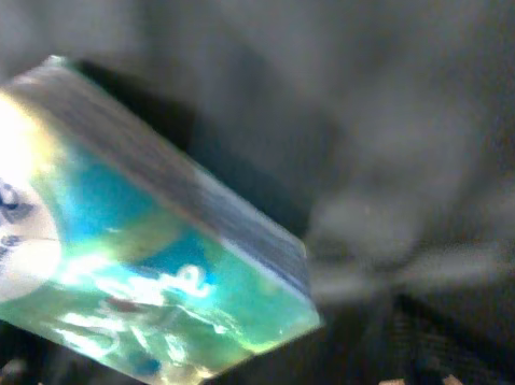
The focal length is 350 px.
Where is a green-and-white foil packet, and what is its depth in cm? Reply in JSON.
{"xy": [83, 234], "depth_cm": 6.2}
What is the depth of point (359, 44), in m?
0.069
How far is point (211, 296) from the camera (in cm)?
7.0
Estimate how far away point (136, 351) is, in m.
0.081
